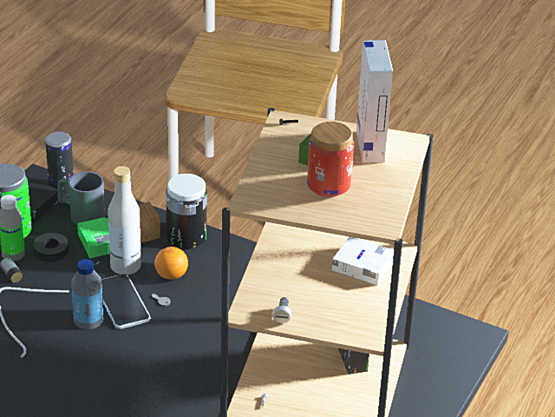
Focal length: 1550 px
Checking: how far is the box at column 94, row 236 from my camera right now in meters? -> 3.09m.
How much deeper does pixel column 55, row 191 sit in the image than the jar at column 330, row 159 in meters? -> 0.78m.
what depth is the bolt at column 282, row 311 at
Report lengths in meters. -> 2.57m.
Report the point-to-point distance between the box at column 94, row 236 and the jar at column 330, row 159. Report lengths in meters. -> 0.82m.
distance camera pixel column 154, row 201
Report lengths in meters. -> 4.71m.
